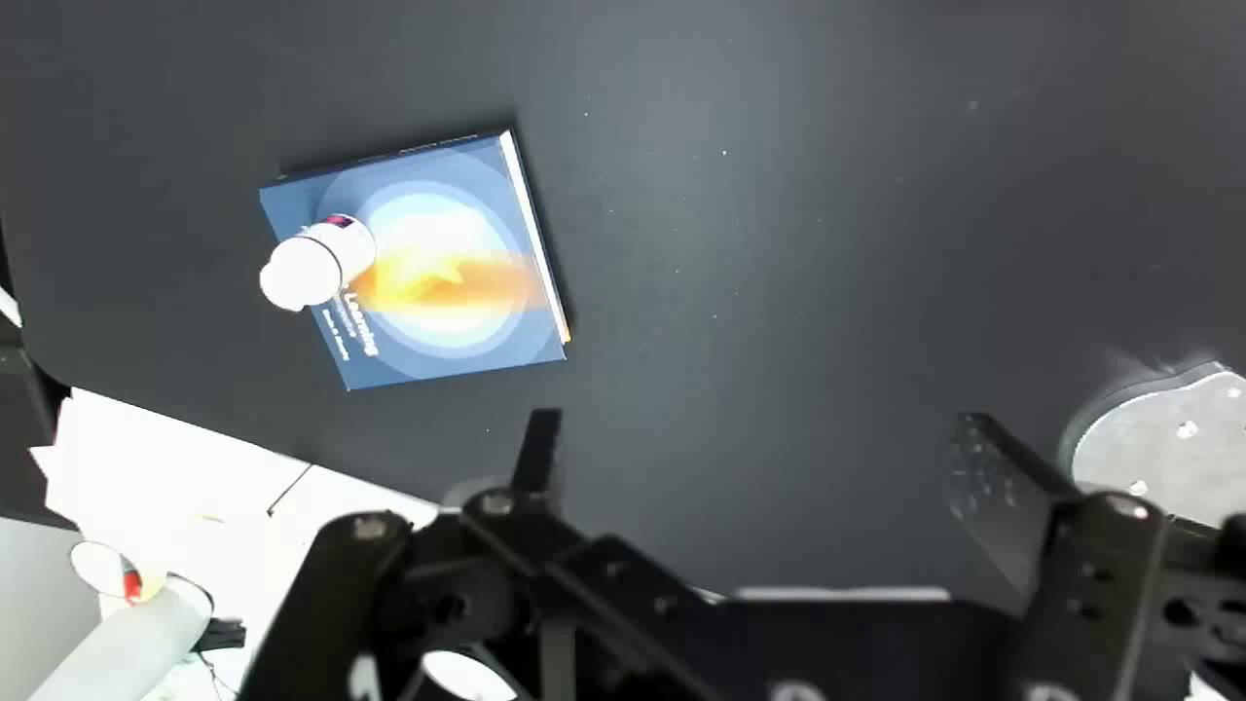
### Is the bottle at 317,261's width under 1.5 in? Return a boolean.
False

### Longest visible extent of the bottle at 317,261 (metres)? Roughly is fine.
A ruler laid along the bottle at 317,261 would read about 0.11 m.

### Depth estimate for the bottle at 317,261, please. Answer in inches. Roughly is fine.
The distance from the camera to the bottle at 317,261 is 23 in.

